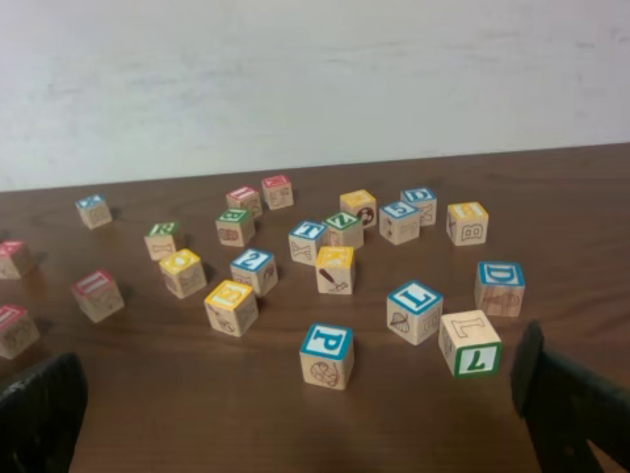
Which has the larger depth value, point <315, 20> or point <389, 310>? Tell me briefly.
Point <315, 20> is farther.
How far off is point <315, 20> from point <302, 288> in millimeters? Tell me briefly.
Looks like 343mm.
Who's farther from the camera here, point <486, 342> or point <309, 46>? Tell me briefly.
Point <309, 46> is the farther one.
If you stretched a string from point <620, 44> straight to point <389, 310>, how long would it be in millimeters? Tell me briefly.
~474mm
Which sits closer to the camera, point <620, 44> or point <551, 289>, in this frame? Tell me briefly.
Closer: point <551, 289>
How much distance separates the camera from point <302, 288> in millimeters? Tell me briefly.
I'd estimate 389mm.
